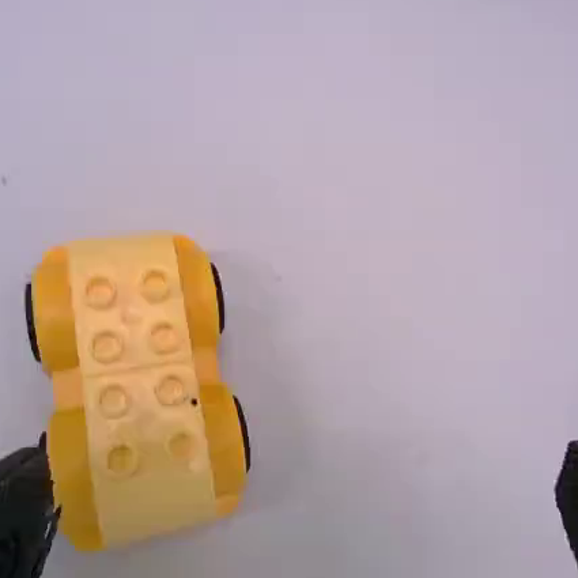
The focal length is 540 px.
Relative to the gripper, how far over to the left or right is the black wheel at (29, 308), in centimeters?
Left 8.6 cm.
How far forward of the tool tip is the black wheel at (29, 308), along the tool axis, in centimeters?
7.3 cm.
